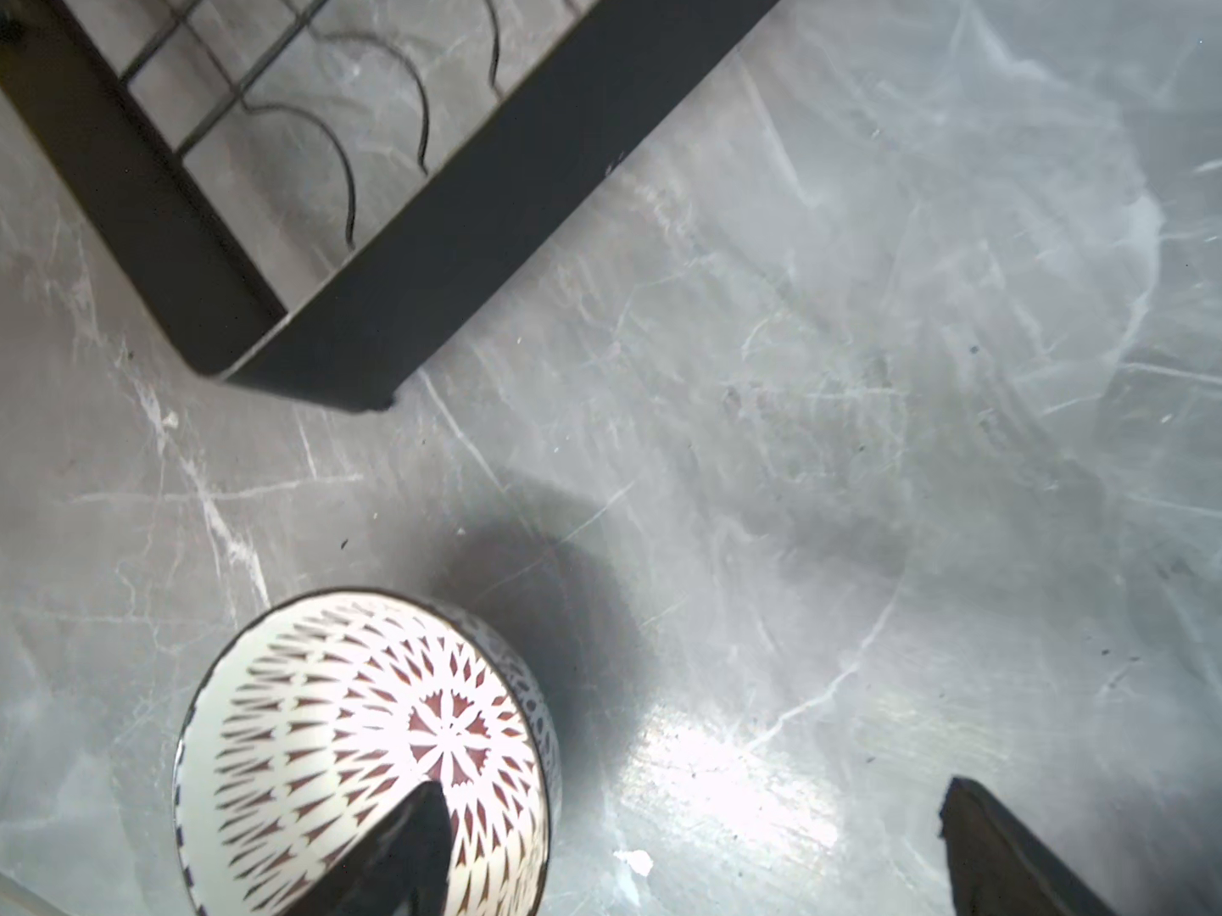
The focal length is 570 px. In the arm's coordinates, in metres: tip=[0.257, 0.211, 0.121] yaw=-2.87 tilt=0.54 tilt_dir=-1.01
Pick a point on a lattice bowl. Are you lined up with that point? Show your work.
Lattice bowl: pixel (367, 695)
Going straight down, the gripper lands at: (741, 655)
Error right in the image: about -0.128 m
Error up in the image: about -0.012 m
Image right, in the arm's axes = (cos(yaw), sin(yaw)) = (cos(-2.87), sin(-2.87)) = (-0.963, -0.268)
Image up, in the arm's axes = (-sin(yaw), cos(yaw)) = (0.268, -0.963)
Move = error right * image right + error up * image up = -0.128 * (-0.963, -0.268) + (-0.012) * (0.268, -0.963) = (0.120, 0.046) m
Goal = tip + move = (0.257, 0.211) + (0.120, 0.046) = (0.377, 0.257) m
Length of the move = sqrt(0.120^2 + 0.046^2) = 0.129 m
Lined up (within 0.02 m)? 0.129 >= 0.02, so no
